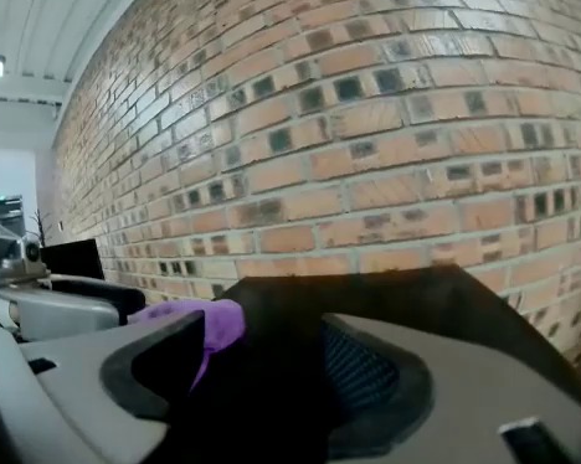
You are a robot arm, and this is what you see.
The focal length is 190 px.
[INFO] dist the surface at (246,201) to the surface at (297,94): 23 centimetres
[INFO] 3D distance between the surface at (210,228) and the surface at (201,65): 42 centimetres
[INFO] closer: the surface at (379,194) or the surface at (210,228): the surface at (379,194)
